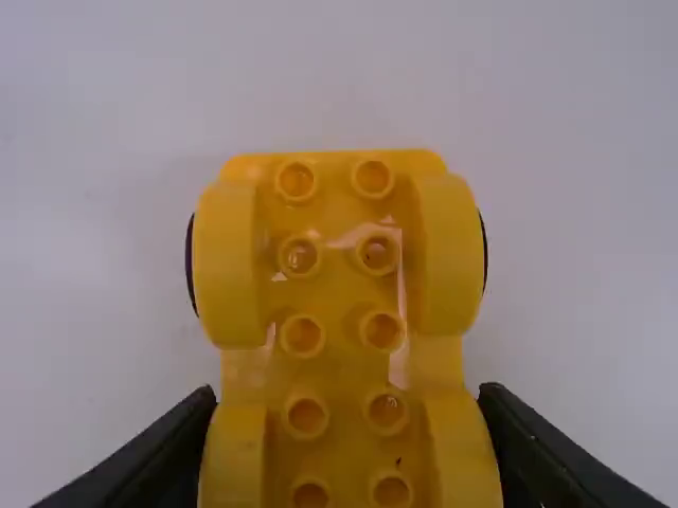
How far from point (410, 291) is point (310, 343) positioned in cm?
2.1

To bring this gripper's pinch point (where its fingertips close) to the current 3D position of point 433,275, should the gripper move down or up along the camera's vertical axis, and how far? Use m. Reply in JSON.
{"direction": "up", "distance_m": 0.031}

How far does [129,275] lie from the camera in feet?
0.441

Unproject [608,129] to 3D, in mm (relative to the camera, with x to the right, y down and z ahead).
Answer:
(81, -40, 127)

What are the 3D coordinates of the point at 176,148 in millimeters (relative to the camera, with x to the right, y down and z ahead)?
(-56, -36, 134)

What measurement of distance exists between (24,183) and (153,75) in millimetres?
56

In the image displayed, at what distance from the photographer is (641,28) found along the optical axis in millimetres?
127

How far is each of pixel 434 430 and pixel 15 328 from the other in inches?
5.57

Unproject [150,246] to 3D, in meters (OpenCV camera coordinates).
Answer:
(-0.064, -0.004, 0.134)

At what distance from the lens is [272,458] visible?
0.075m

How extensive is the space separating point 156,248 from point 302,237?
0.261 feet

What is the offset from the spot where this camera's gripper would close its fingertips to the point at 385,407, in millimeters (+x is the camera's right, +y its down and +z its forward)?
(6, -6, -18)

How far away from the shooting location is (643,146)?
12.7cm

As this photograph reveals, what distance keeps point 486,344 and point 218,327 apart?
3.33 inches

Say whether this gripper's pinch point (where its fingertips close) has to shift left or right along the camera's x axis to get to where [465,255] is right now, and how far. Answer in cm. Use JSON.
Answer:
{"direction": "right", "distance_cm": 1.9}

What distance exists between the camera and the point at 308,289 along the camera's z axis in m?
0.078

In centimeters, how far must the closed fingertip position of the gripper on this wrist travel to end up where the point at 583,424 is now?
7.1

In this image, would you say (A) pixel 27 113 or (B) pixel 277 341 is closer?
(B) pixel 277 341

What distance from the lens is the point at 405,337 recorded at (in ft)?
0.254

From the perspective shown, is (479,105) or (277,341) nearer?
(277,341)

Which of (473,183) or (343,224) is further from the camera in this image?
(473,183)

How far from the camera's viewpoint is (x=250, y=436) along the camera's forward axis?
69 millimetres

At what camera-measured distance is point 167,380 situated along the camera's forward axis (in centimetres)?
13.3

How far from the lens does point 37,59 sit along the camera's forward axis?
138 millimetres
